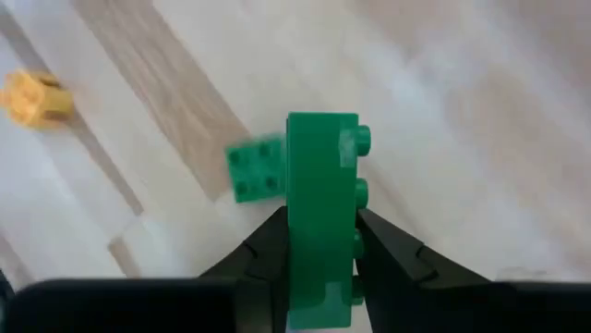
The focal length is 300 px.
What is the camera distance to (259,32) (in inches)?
6.52

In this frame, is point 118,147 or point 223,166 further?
point 118,147

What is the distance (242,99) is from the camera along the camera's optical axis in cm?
17.1

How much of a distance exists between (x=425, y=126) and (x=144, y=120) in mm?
166

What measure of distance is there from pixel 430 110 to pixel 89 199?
22.5cm

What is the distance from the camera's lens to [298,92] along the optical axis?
0.162 metres

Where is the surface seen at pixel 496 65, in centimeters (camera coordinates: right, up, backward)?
(9.2, 4.7, -13.6)

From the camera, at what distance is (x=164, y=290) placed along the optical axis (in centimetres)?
3.4

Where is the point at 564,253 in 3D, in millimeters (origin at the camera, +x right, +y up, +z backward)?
(121, -39, -133)

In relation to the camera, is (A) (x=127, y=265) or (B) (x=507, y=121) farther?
(A) (x=127, y=265)

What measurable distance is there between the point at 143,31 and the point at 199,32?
0.041m

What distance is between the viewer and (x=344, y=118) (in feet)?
0.277

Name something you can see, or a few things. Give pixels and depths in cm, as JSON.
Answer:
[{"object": "dark green studded plastic brick", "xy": [321, 213], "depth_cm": 8.7}]

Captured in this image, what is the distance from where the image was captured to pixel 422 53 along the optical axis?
0.144 meters

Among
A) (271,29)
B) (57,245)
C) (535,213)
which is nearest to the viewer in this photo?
(535,213)

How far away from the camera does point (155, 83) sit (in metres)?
0.187

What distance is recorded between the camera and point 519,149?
0.444 ft

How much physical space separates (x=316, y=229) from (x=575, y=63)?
13.6cm
